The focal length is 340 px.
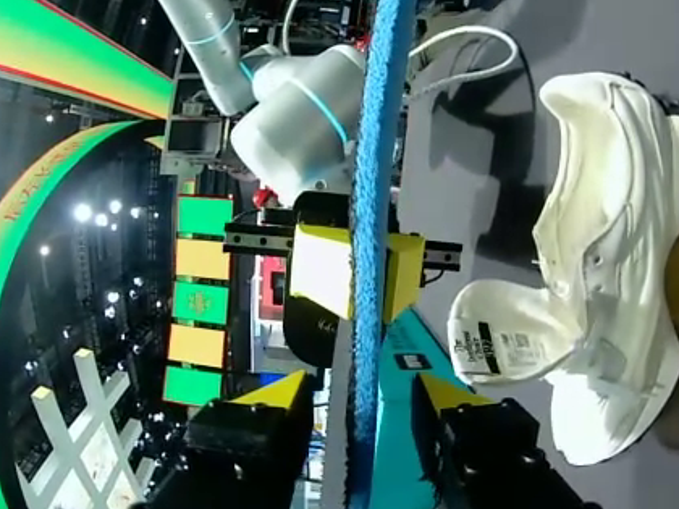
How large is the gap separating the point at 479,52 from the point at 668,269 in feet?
1.596

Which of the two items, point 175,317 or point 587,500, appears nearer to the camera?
point 587,500

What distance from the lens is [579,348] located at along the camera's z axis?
0.151 metres

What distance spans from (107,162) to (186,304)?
3.126m

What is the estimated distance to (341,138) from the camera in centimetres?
31.2

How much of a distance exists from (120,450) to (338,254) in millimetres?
7146

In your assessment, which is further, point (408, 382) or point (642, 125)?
point (408, 382)

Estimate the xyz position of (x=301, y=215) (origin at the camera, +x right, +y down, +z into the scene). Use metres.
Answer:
(-0.021, -0.021, 0.188)

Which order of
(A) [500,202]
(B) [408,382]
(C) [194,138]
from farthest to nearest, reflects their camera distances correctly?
1. (C) [194,138]
2. (B) [408,382]
3. (A) [500,202]

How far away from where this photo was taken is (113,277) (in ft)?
17.375

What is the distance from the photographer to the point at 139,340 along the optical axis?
6.032m

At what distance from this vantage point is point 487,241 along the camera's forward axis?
46.2 centimetres

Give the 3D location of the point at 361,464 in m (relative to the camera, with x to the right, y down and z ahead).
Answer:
(0.004, 0.053, 0.075)

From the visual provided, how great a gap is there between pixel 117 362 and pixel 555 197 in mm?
7325

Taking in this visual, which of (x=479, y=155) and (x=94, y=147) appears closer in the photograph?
(x=479, y=155)

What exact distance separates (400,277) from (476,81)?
53.6 cm

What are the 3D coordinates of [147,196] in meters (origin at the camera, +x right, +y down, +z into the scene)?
(-3.699, -1.085, 5.773)

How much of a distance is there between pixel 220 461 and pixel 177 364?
24.655 feet

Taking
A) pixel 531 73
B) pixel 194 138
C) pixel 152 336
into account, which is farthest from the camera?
pixel 152 336

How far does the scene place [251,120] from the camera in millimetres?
303

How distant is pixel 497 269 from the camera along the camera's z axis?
42.8 cm

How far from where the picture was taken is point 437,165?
0.681 metres

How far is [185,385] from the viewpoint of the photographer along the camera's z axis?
6321 mm
